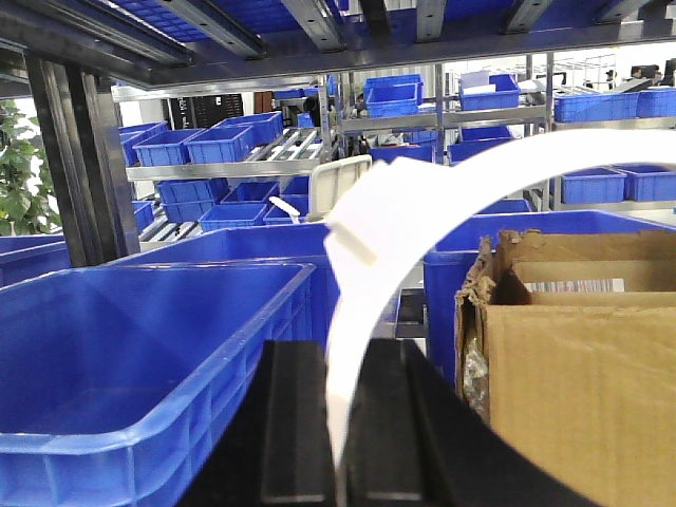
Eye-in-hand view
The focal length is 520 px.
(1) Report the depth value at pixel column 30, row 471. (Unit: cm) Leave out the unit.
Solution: 22
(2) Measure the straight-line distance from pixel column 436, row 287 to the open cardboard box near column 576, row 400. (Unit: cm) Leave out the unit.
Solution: 35
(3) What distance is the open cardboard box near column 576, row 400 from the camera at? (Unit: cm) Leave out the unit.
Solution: 29
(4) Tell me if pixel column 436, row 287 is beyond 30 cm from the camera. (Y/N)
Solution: Y
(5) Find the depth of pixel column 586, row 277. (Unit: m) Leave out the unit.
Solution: 0.47
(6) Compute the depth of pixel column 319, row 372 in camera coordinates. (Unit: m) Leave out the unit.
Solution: 0.10
